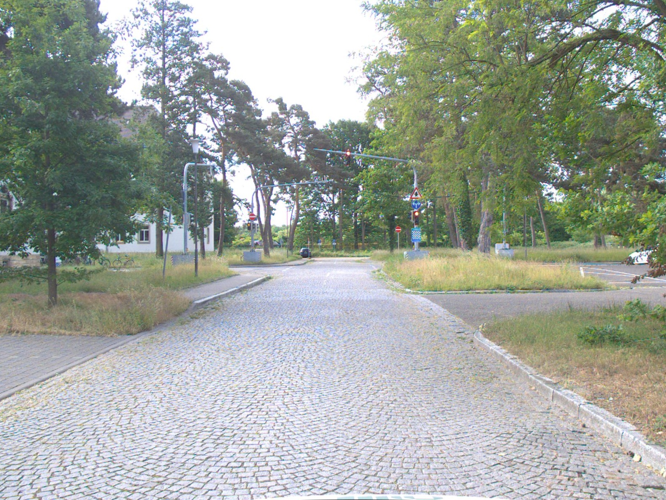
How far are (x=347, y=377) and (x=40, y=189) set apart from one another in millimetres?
9810

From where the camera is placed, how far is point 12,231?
46.7ft

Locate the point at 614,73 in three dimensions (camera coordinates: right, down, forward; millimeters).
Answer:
(3964, -2359, 9321)

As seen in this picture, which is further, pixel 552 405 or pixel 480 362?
pixel 480 362

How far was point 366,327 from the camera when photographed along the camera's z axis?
12823 millimetres

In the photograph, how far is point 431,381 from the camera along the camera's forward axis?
7719 mm

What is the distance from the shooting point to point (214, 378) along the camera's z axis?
8030mm

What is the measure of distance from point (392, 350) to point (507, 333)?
191 centimetres

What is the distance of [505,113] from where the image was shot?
11.4 metres

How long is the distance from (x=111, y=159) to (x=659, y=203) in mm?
12052

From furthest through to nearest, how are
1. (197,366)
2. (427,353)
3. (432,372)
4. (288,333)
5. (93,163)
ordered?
(93,163) > (288,333) > (427,353) > (197,366) > (432,372)

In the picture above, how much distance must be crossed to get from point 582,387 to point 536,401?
511 mm

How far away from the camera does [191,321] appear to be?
48.3 feet

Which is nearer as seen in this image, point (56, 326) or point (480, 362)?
point (480, 362)

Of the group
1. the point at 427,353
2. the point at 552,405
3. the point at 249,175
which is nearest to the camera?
the point at 552,405

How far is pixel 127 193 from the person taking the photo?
1522 cm

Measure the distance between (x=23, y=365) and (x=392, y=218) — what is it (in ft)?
210

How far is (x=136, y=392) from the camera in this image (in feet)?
24.3

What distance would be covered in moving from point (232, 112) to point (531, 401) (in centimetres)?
5991

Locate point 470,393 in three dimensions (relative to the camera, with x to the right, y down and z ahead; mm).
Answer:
(1485, 1469, 7206)

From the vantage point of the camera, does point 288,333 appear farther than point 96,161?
No

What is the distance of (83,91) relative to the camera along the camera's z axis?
1486 centimetres

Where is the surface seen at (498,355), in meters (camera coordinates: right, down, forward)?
(2.41, 1.46, 9.67)
